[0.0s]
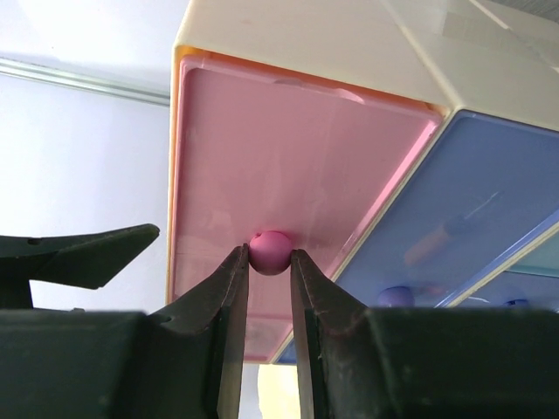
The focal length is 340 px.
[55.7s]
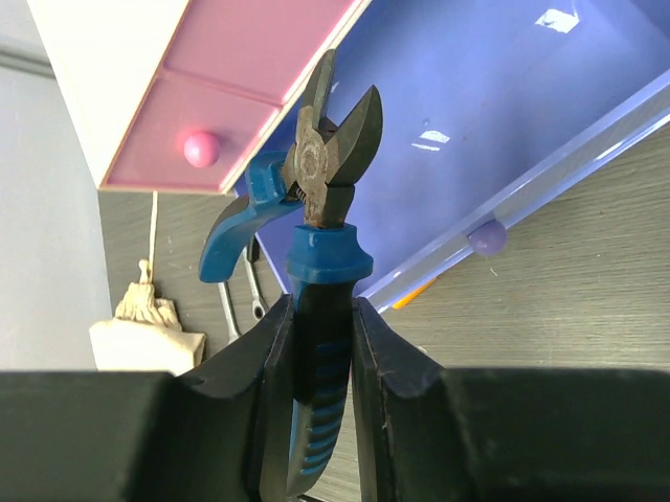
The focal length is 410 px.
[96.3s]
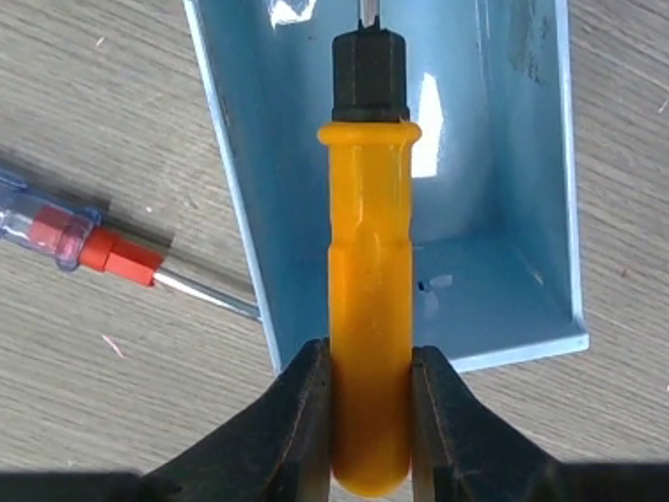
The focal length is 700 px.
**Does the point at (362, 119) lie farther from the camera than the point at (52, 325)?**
no

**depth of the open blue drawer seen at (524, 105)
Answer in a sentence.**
That's 17.2 centimeters.

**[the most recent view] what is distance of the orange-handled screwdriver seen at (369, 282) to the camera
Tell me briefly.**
About 12.4 centimeters.

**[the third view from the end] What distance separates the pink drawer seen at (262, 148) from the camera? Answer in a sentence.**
The camera is 11.8 centimeters from the pink drawer seen at (262, 148).

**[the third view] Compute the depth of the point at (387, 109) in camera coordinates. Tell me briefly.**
Maybe 12.2 centimeters.

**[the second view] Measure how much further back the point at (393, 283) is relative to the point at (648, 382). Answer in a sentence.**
The point at (393, 283) is farther by 17.8 centimeters.

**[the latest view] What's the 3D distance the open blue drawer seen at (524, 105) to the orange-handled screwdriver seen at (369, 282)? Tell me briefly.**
About 7.6 centimeters apart.

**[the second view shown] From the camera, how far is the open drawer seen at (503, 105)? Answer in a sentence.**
I'd estimate 22.8 centimeters.

